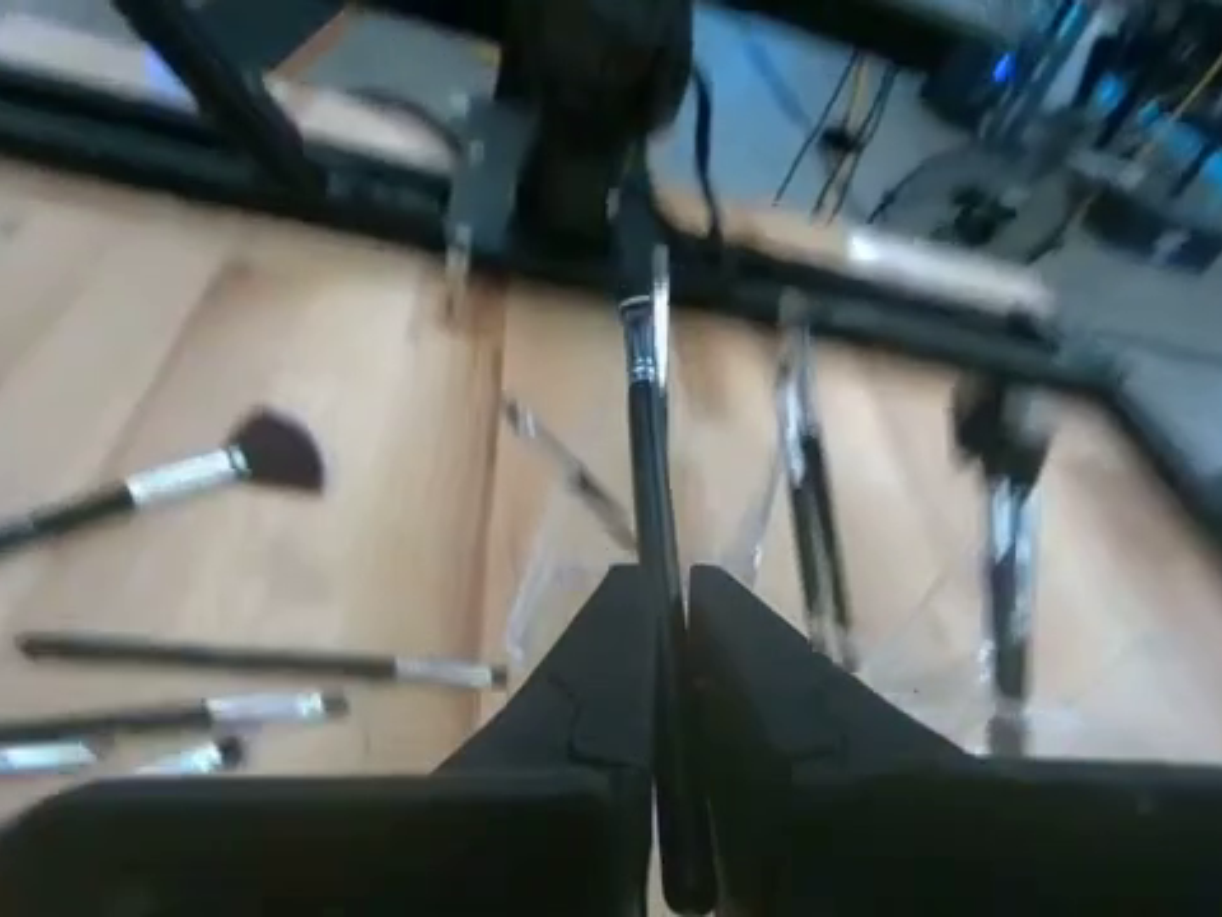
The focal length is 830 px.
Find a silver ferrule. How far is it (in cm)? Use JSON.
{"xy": [212, 469], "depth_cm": 29.6}
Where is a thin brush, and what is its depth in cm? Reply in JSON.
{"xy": [64, 648], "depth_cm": 23.4}
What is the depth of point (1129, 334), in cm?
286.0
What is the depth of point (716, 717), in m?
0.078
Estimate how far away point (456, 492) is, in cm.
32.3
